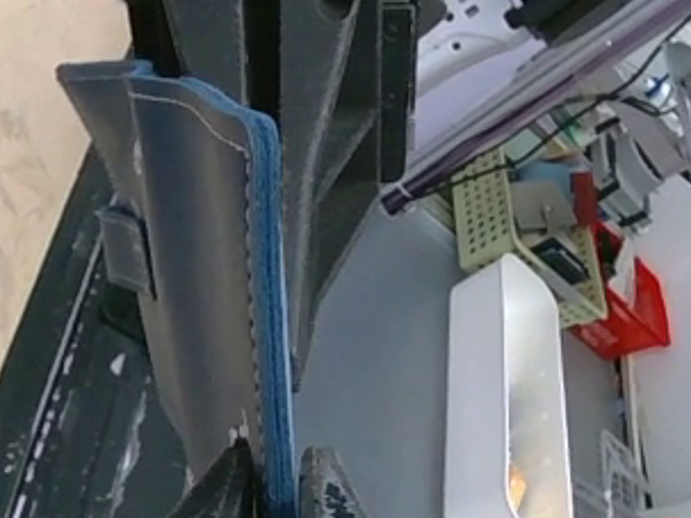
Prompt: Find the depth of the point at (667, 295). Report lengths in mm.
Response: 3437mm

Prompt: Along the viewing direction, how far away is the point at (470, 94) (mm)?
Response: 954mm

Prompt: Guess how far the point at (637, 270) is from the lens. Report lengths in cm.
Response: 340.8cm

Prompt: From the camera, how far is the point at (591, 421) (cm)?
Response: 299.0cm

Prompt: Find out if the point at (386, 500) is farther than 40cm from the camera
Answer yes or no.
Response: yes

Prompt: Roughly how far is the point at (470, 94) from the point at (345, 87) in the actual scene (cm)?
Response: 76.4cm

